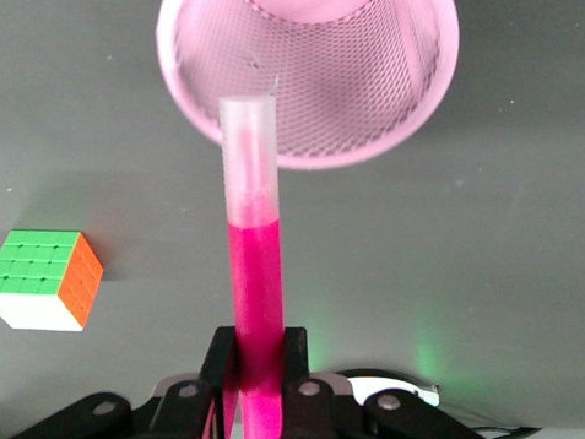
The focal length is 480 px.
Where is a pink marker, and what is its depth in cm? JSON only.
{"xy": [254, 301], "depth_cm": 13.8}
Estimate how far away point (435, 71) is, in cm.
14.6
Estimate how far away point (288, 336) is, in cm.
15.0
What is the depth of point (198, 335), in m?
0.533
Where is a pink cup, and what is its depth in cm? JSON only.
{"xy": [314, 23], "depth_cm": 23.3}
